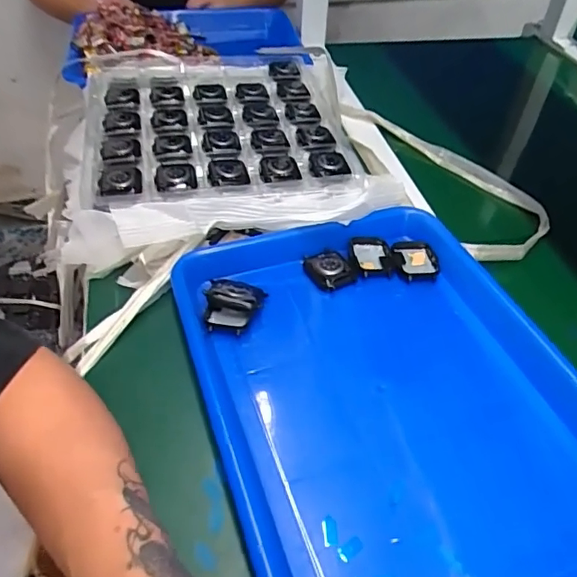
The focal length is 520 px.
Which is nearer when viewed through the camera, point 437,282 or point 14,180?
point 437,282

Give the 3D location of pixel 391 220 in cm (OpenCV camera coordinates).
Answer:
(9.7, -6.4, 49.5)

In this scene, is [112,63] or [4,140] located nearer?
[112,63]

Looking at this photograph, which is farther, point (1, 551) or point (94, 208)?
point (1, 551)

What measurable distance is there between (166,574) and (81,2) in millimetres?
1149

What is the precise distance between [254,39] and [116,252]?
546 mm

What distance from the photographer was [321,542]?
31.0cm

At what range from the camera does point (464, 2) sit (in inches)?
60.03

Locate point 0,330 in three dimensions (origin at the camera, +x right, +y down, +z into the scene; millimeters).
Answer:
(-184, 27, 334)

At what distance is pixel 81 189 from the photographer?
0.497 meters

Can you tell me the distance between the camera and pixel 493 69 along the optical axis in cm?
95.4

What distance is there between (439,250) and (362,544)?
0.265 m

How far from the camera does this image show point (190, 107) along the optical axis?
59.3 cm

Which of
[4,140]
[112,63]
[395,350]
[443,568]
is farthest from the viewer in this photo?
[4,140]

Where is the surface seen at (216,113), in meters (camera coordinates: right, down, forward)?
(-0.080, -0.194, 0.578)

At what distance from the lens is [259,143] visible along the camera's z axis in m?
0.543

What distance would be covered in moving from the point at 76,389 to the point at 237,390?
113 mm

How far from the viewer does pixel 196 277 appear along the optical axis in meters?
0.441

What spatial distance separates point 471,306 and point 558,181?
88.0cm

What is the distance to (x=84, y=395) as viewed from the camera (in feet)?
1.067

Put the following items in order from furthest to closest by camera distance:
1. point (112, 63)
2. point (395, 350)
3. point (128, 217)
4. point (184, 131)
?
point (112, 63) → point (184, 131) → point (128, 217) → point (395, 350)

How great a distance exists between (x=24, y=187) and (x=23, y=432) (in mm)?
1470

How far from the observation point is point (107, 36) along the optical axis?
2.502 feet
